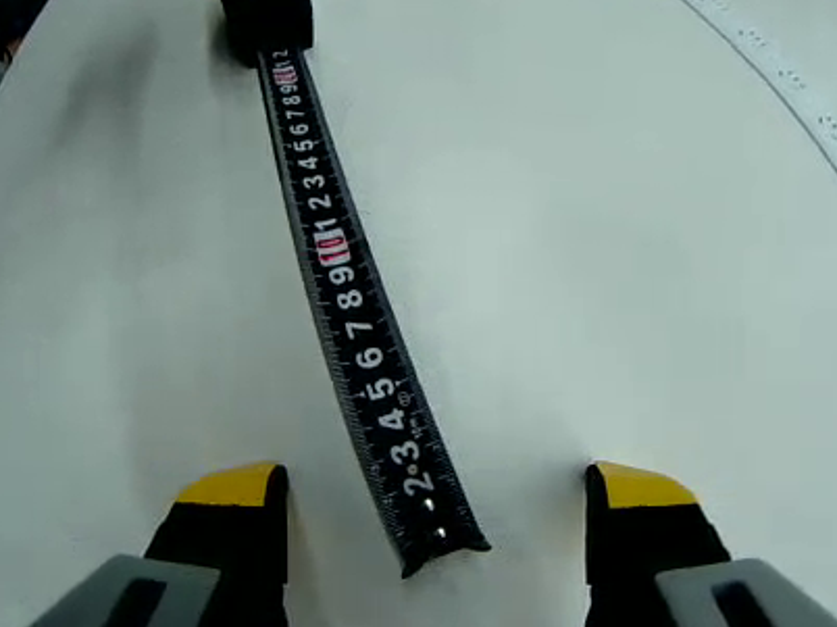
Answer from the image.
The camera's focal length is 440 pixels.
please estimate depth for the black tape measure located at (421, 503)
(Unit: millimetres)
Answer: 108 millimetres
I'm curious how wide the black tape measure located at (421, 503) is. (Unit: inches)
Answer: 0.9 inches
